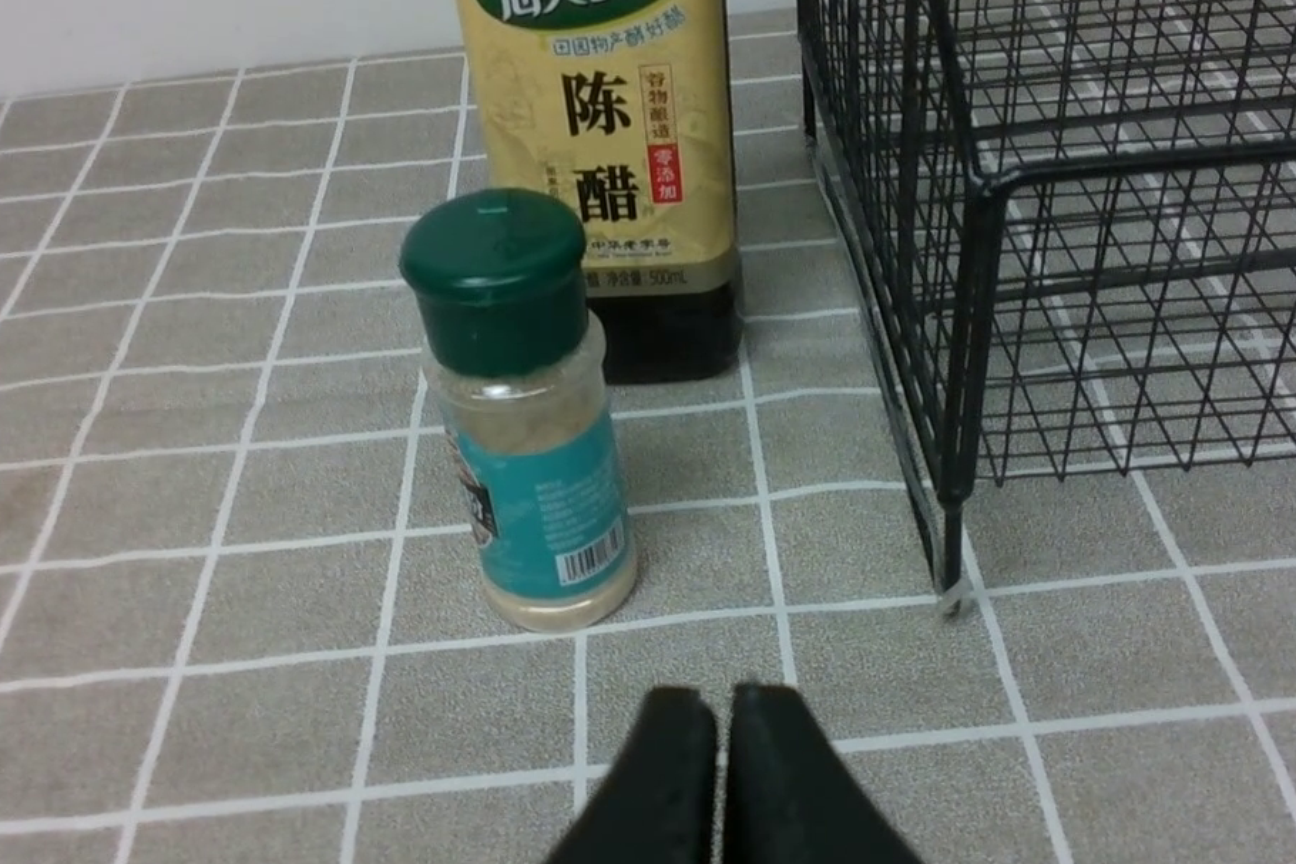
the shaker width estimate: 3.4 cm
